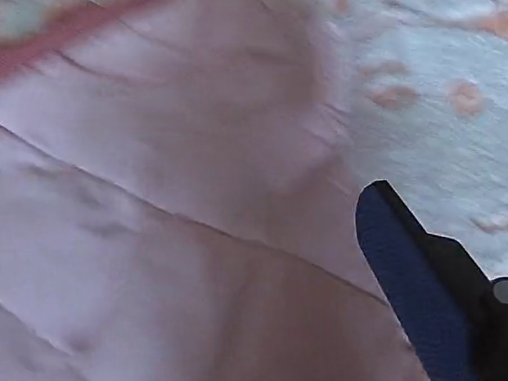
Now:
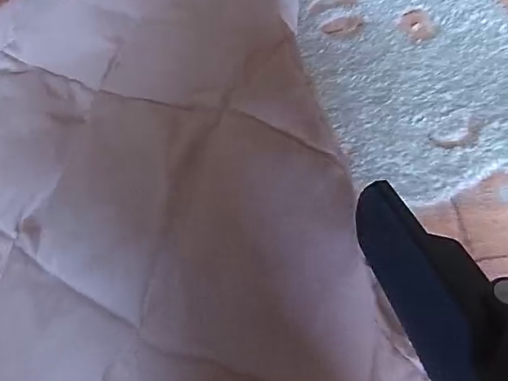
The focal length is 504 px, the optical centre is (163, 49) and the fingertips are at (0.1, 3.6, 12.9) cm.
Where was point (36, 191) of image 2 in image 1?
[77, 304]
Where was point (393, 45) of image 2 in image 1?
[442, 119]
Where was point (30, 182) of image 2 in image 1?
[71, 291]
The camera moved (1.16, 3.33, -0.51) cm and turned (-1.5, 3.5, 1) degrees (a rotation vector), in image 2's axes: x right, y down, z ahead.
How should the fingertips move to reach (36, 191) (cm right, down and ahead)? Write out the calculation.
Match in image 1: (77, 304)
Lens distortion: too large to triangulate
Depth ≈ 19.1 cm
Right of the camera ≈ -5.1 cm
Down from the camera ≈ 5.7 cm
Offset = (right, down, depth) - fingertips = (-5.1, 5.7, 19.1) - (0.1, 3.6, 12.9) = (-5.2, 2.1, 6.2) cm
Between the fingers? no
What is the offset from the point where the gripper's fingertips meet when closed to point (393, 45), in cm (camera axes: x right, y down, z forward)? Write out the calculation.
Match in image 1: (442, 119)
Lens distortion: too large to triangulate
Depth ≈ 27.1 cm
Right of the camera ≈ 13.4 cm
Down from the camera ≈ -0.2 cm
Offset = (right, down, depth) - fingertips = (13.4, -0.2, 27.1) - (0.1, 3.6, 12.9) = (13.3, -3.8, 14.2) cm
Between the fingers? no
